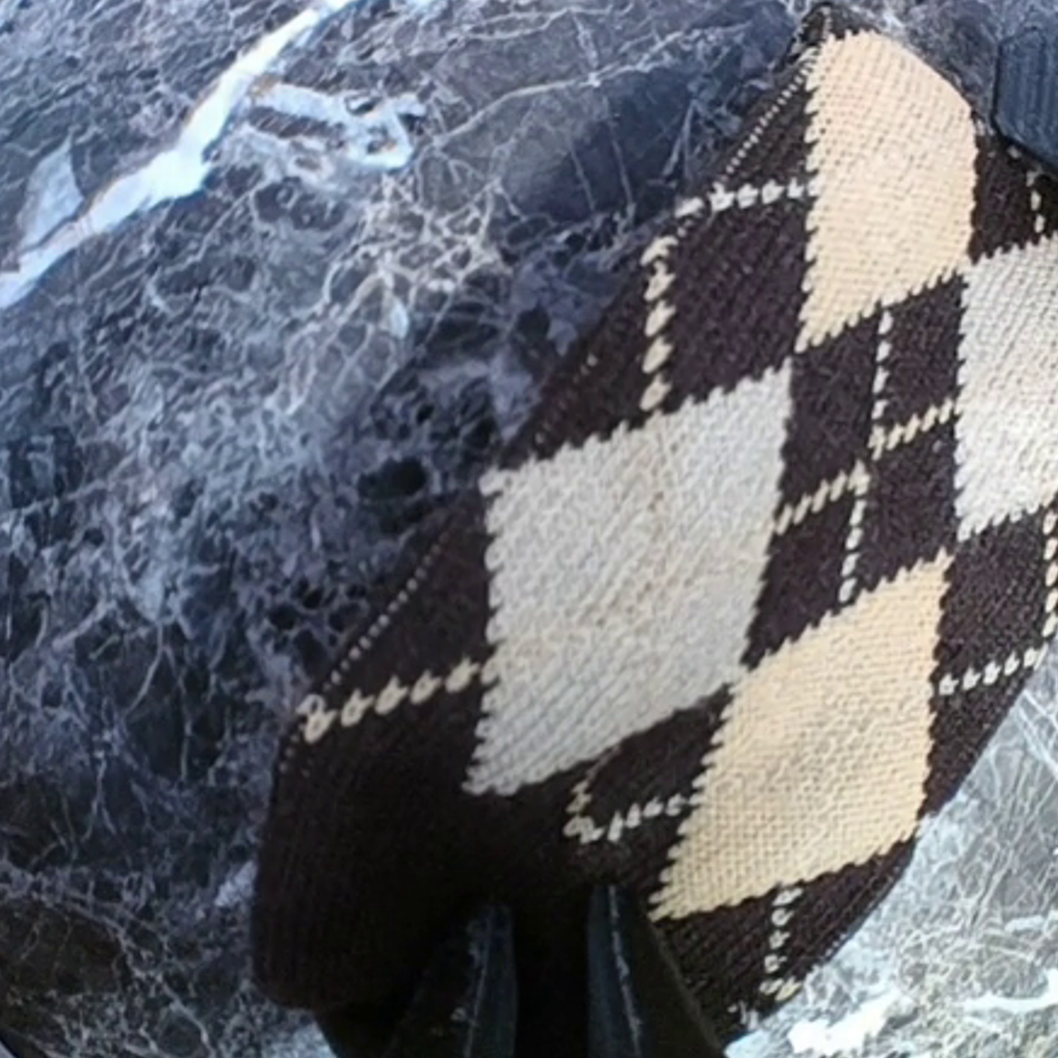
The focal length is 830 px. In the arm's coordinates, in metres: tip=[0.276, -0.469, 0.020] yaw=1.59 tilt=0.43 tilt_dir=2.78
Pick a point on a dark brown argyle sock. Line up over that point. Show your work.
Dark brown argyle sock: at (742, 604)
Spot straight below the gripper: (549, 918)
Gap right in the picture ≈ 0.020 m
Gap up in the picture ≈ 0.039 m
Picture right, in the arm's axes = (cos(yaw), sin(yaw)) = (cos(1.59), sin(1.59)) = (-0.019, 1.000)
Picture up, in the arm's axes = (-sin(yaw), cos(yaw)) = (-1.000, -0.019)
Move = gap right × picture right + gap up × picture up = 0.020 × (-0.019, 1.000) + 0.039 × (-1.000, -0.019) = (-0.039, 0.019) m
New position = tip + move = (0.276, -0.469) + (-0.039, 0.019) = (0.237, -0.450) m
Length of the move = √((-0.039)² + 0.019²) = 0.043 m
Lined up to begin with (within 0.02 m)? 0.043 ≥ 0.02, so no
